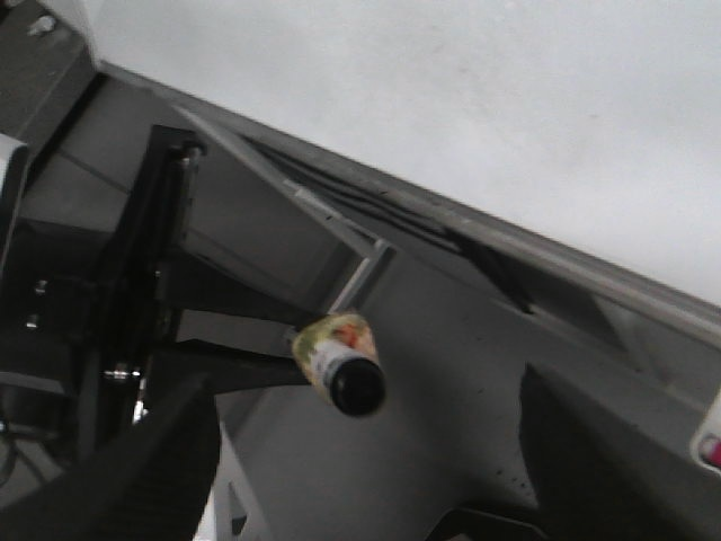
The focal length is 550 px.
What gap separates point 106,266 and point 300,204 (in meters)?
1.007

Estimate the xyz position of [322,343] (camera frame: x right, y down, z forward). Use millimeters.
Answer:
(-14, 28, 184)

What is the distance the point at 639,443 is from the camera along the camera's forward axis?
0.082 meters

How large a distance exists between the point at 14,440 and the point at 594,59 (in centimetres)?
27.9

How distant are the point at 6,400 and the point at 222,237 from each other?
3.474 ft

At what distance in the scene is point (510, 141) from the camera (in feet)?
0.917

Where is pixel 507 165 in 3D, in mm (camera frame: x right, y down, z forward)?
(74, -49, 287)

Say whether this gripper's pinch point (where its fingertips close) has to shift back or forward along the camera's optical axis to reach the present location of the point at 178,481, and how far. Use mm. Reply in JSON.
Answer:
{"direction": "back", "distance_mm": 23}

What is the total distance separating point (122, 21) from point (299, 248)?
29.58 inches

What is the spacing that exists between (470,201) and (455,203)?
12 millimetres

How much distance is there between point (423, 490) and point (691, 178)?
42.89 inches

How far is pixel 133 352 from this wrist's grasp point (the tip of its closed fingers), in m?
0.120

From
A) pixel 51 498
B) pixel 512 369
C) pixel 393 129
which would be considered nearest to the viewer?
pixel 51 498

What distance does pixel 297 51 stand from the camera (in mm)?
403

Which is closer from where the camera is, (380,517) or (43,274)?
(43,274)

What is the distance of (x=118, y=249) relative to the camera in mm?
202

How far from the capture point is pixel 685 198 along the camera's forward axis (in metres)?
0.222

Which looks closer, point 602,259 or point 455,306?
point 602,259

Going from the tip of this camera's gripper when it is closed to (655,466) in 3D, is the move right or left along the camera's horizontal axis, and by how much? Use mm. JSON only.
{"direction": "right", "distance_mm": 38}

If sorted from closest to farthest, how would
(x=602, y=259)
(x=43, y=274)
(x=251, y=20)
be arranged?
(x=43, y=274) < (x=602, y=259) < (x=251, y=20)

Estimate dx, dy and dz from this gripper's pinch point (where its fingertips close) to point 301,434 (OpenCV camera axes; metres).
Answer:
(-0.164, 0.418, 1.301)

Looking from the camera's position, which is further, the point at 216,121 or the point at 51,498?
the point at 216,121

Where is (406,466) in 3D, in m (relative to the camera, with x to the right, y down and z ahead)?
(0.090, 0.457, 1.222)

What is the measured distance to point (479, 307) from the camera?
1.286 m

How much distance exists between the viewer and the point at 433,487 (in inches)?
45.76

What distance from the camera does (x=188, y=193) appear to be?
0.740 ft

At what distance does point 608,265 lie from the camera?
0.856ft
